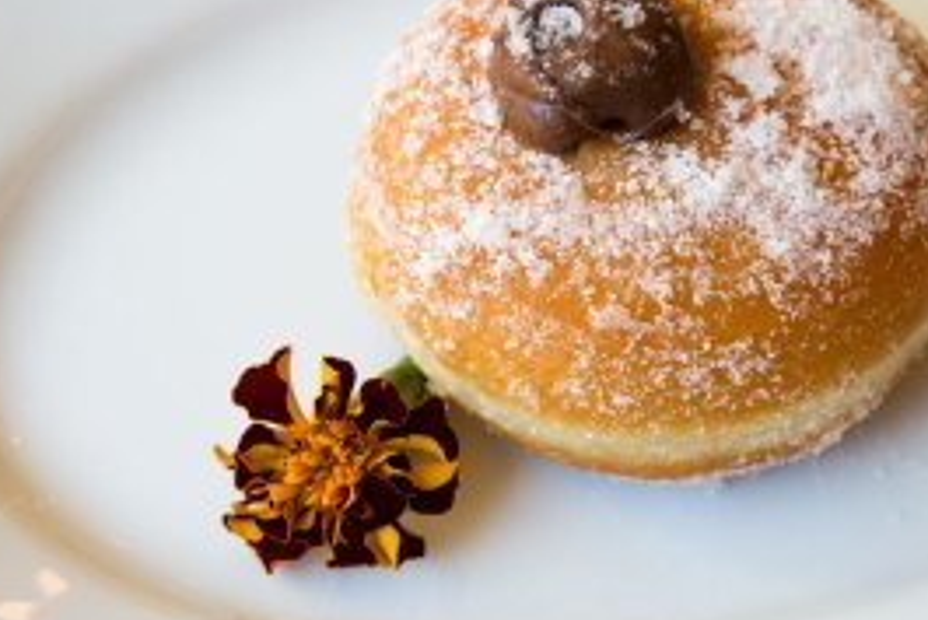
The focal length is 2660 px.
2.7 inches of clearance, enough for the dried marigold flower?
yes

I'd like the distance from the camera to the doughnut at (663, 201). Give it in inches. Digits only.
13.5

